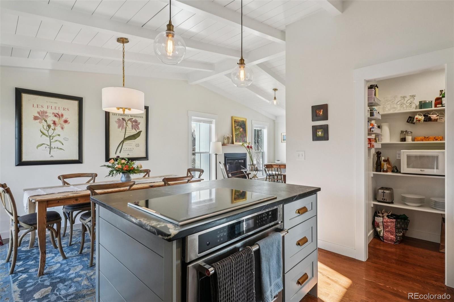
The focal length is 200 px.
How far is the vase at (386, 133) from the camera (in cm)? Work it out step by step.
Edge pixels: (385, 123), (385, 142)
Physical size ~ 28.9 cm
Size in the image = 142 - 123 = 19 px
Distance from the camera = focal length * physical size / size in the image = 200 * 28.9 / 19 = 304.2 cm
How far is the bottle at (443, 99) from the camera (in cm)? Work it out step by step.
Edge pixels: (443, 90), (444, 106)
Physical size ~ 20.9 cm
Size in the image = sqrt((444 - 443)**2 + (106 - 90)**2) = 16 px
Distance from the camera = focal length * physical size / size in the image = 200 * 20.9 / 16 = 261.2 cm
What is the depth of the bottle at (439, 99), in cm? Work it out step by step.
Edge pixels: (439, 90), (439, 107)
Physical size ~ 21.6 cm
Size in the image = 107 - 90 = 17 px
Distance from the camera = focal length * physical size / size in the image = 200 * 21.6 / 17 = 254.1 cm
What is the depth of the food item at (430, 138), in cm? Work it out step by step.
Edge pixels: (413, 139), (443, 138)
Physical size ~ 39.0 cm
Size in the image = sqrt((443 - 413)**2 + (139 - 138)**2) = 30 px
Distance from the camera = focal length * physical size / size in the image = 200 * 39.0 / 30 = 260.0 cm
